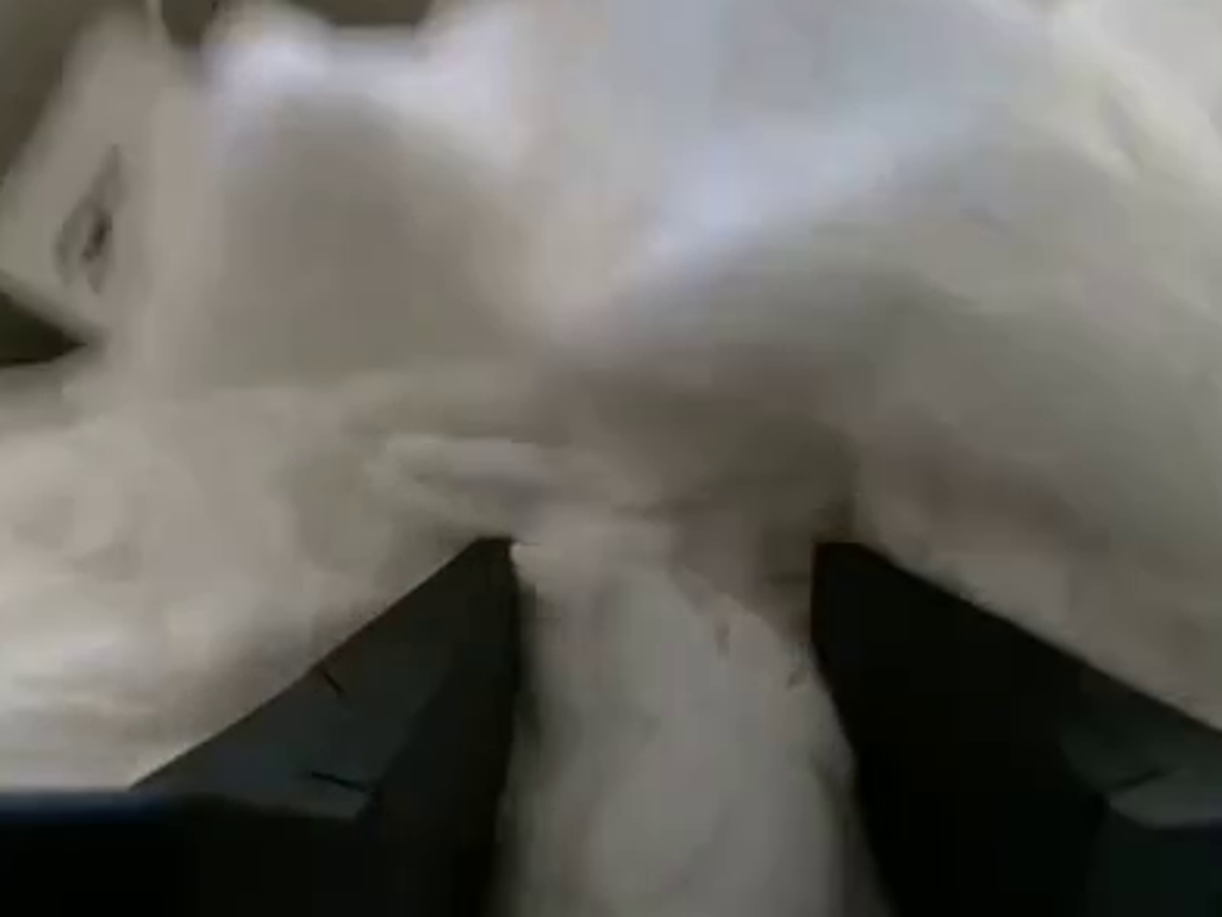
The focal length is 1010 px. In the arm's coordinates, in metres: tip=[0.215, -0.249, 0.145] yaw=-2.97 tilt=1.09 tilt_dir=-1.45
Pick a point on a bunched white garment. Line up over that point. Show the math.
Bunched white garment: pixel (625, 469)
Where the gripper would land: (675, 583)
Gap right in the image ≈ -0.007 m
Gap up in the image ≈ 0.001 m
Image right, in the arm's axes = (cos(yaw), sin(yaw)) = (cos(-2.97), sin(-2.97)) = (-0.985, -0.171)
Image up, in the arm's axes = (-sin(yaw), cos(yaw)) = (0.171, -0.985)
Move = gap right × image right + gap up × image up = -0.007 × (-0.985, -0.171) + 0.001 × (0.171, -0.985) = (0.007, 0.000) m
Goal = tip + move = (0.215, -0.249) + (0.007, 0.000) = (0.222, -0.249) m
Length of the move = √(0.007² + 0.000²) = 0.007 m
Lined up to begin with (within 0.02 m)? 0.007 < 0.02, so yes
